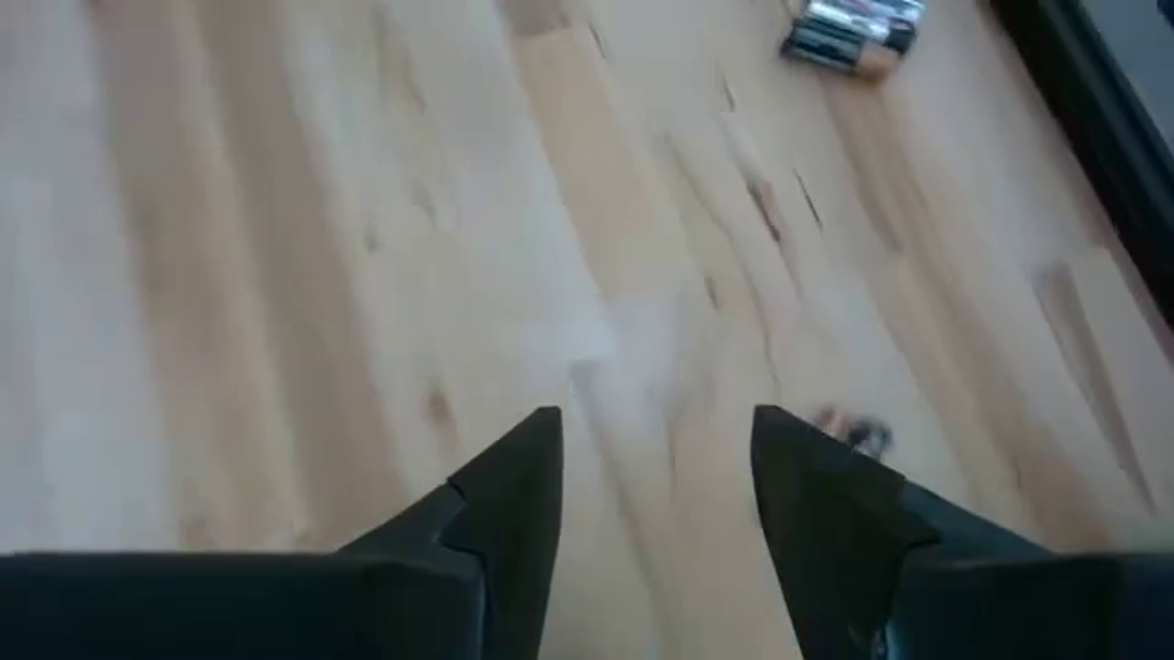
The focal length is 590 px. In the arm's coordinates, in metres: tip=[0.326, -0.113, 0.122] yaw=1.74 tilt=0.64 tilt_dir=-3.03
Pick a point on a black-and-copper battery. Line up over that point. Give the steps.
Black-and-copper battery: pixel (853, 35)
Spot straight below the gripper: (611, 470)
Offset right in the image ~ 0.107 m
Offset up in the image ~ 0.186 m
Image right, in the arm's axes = (cos(yaw), sin(yaw)) = (cos(1.74), sin(1.74)) = (-0.168, 0.986)
Image up, in the arm's axes = (-sin(yaw), cos(yaw)) = (-0.986, -0.168)
Move = offset right * image right + offset up * image up = 0.107 * (-0.168, 0.986) + 0.186 * (-0.986, -0.168) = (-0.201, 0.074) m
Goal = tip + move = (0.326, -0.113) + (-0.201, 0.074) = (0.125, -0.039) m
Distance to move = sqrt((-0.201)**2 + 0.074**2) = 0.214 m
Lined up before moving (within 0.02 m)? 0.214 >= 0.02, so no
